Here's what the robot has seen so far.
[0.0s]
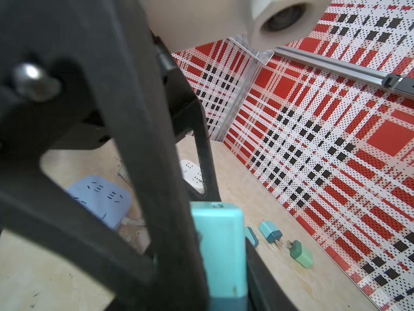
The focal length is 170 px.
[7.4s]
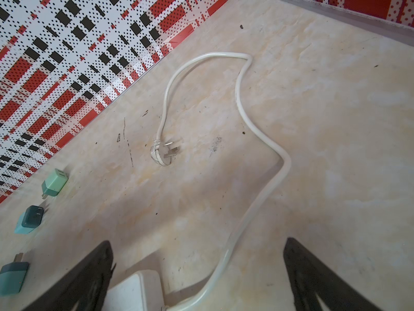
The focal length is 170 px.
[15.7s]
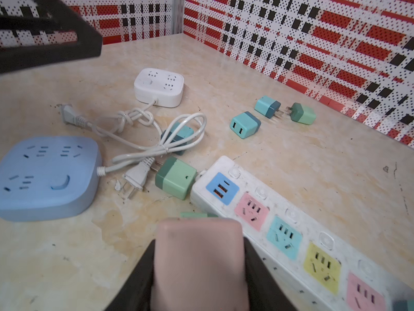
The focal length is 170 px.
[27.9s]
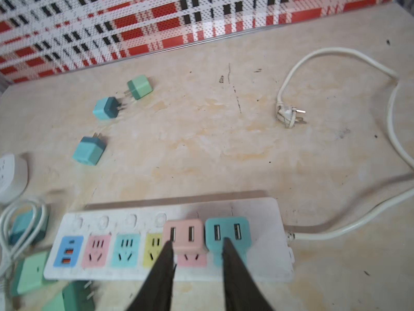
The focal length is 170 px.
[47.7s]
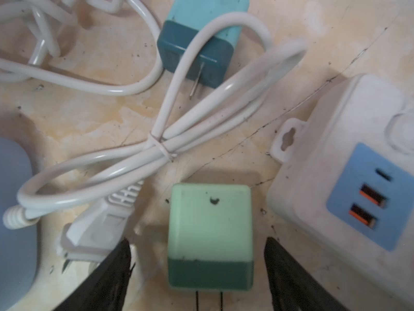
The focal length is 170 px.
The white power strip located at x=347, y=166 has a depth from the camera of 3 in.
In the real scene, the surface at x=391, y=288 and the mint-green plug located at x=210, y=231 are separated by 3 in, point to point.
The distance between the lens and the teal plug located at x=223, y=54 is 4 in.
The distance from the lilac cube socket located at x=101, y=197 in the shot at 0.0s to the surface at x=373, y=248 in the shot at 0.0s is 28 in.
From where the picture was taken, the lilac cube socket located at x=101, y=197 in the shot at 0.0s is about 11 in away.
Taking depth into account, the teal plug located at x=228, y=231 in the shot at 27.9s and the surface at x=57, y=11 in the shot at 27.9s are 26 in apart.
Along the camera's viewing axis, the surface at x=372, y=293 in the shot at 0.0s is 20 in out.
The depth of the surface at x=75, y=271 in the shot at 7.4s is 3 in.
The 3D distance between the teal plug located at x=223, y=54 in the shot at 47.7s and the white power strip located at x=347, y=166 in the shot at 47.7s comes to 3 in.
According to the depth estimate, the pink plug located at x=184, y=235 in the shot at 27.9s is 6 in from the camera.
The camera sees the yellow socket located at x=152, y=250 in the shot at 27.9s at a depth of 8 in.
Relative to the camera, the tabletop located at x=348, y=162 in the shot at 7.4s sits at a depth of 6 in.
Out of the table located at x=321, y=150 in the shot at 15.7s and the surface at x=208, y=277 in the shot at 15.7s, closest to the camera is the surface at x=208, y=277 in the shot at 15.7s.
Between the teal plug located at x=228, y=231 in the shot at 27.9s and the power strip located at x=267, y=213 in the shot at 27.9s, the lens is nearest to the teal plug.
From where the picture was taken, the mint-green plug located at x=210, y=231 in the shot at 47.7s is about 3 in away.
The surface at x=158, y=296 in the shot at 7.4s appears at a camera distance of 7 in.
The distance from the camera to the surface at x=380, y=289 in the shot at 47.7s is 4 in.
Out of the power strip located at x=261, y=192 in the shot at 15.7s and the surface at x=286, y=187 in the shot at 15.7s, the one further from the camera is the surface at x=286, y=187 in the shot at 15.7s.
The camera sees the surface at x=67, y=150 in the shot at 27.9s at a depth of 14 in.
